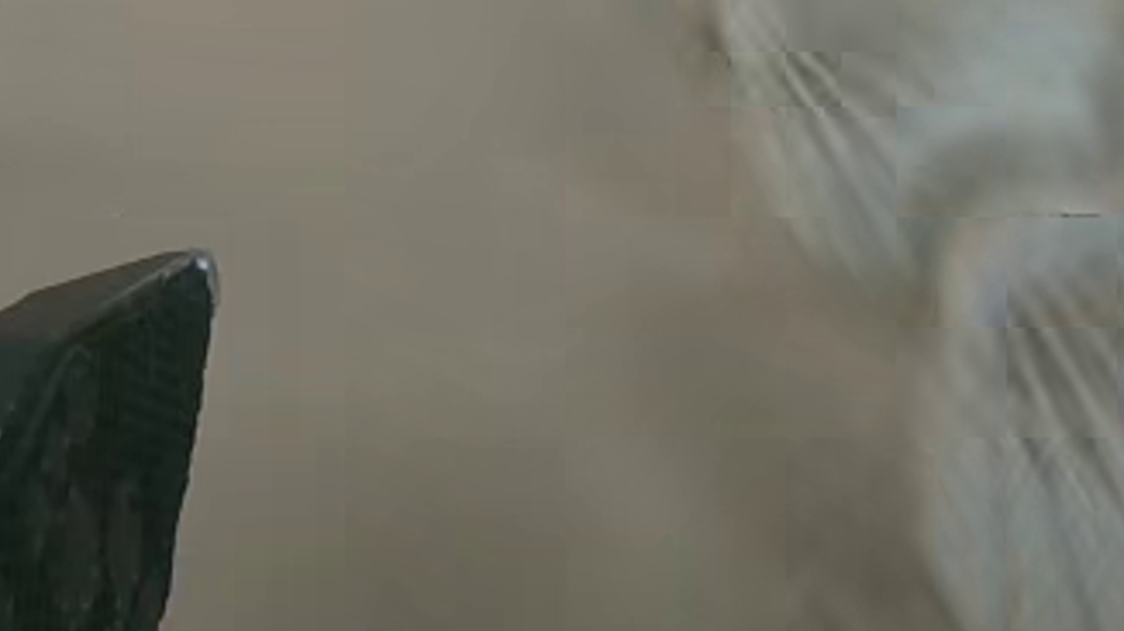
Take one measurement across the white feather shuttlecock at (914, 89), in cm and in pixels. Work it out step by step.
Physical span ≈ 5.8 cm
Opposite edges: (736, 89), (1105, 89)
Span in pixels = 1105 − 736 = 369 px
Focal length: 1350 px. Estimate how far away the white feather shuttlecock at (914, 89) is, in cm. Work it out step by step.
Distance from the camera = focal length × physical span ÷ span in pixels = 1350 × 5.8 ÷ 369 = 21.2 cm
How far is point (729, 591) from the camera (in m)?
0.15
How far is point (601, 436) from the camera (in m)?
0.17
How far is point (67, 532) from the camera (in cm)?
7.1
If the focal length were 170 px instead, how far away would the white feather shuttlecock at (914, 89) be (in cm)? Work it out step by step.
Distance from the camera = focal length × physical span ÷ span in pixels = 170 × 5.8 ÷ 369 = 2.7 cm
